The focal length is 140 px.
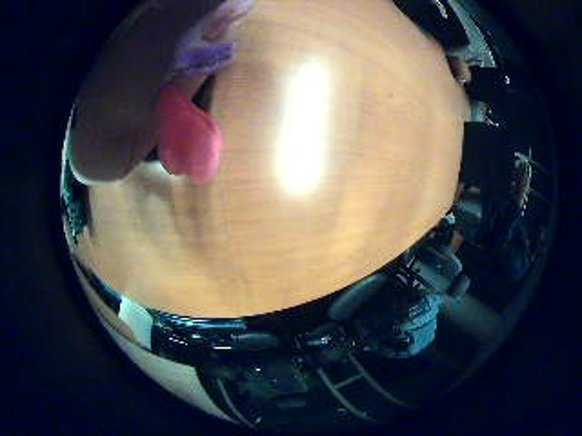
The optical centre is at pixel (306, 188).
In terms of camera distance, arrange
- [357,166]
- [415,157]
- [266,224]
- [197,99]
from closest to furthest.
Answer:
1. [197,99]
2. [266,224]
3. [357,166]
4. [415,157]

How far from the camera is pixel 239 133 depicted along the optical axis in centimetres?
8.6

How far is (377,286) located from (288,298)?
3.508ft

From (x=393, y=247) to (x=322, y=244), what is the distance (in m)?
0.188

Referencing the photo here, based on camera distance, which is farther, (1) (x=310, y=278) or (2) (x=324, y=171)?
(1) (x=310, y=278)

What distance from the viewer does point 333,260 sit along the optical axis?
0.161 meters

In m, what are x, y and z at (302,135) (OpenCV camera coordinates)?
(-0.004, -0.039, 0.104)

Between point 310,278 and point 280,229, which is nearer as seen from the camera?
point 280,229

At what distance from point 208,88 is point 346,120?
11.6 centimetres

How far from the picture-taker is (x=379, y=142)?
13.9cm

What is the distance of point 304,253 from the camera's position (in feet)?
0.453

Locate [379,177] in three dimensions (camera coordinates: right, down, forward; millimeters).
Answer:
(86, -10, 152)

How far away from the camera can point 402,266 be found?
981 millimetres

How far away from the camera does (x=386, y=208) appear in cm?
17.6

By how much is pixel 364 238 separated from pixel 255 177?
0.533ft

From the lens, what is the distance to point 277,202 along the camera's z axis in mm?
111

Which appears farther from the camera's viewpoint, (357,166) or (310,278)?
(310,278)

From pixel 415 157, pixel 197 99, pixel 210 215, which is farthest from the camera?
pixel 415 157

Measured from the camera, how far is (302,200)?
0.393 feet

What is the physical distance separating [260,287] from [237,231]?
84 millimetres

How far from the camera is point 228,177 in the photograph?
0.091 meters

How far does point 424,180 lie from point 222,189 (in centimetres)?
31.9

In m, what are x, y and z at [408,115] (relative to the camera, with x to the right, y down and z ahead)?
(0.143, -0.099, 0.150)
